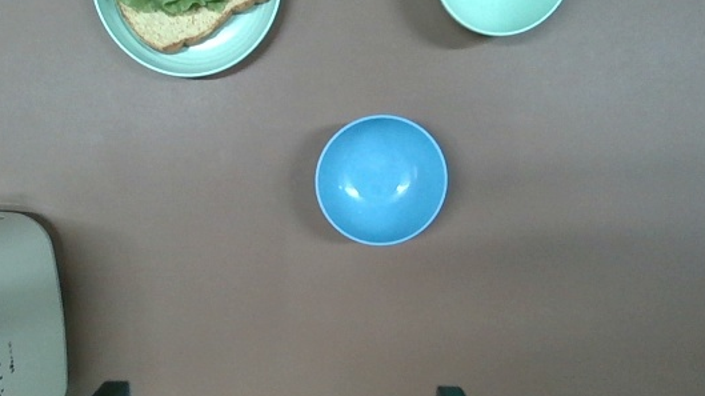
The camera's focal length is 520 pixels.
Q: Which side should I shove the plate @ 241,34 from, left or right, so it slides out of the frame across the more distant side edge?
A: left
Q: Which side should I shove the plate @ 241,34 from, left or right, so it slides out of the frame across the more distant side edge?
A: left
